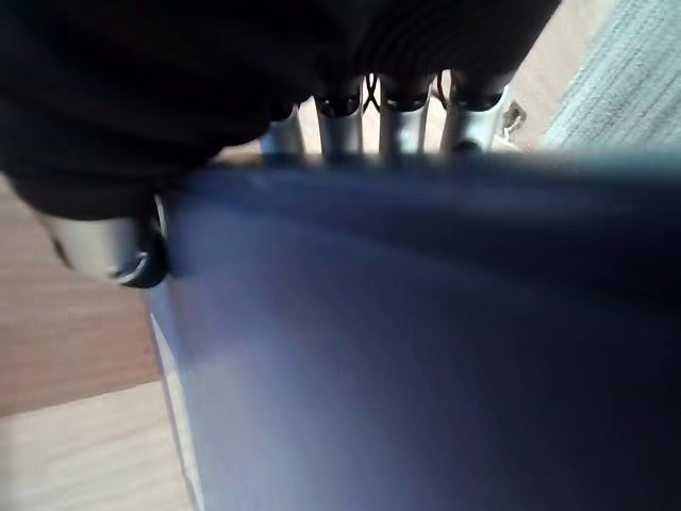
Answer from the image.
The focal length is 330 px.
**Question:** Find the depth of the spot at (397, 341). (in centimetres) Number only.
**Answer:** 5.7

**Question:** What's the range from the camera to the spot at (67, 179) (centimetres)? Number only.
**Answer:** 6.7

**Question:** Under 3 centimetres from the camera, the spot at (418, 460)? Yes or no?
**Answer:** No

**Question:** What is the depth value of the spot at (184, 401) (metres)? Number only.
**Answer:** 0.127

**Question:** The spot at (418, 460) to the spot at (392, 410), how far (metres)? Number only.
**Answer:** 0.010

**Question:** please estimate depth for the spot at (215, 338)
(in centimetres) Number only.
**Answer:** 9.8

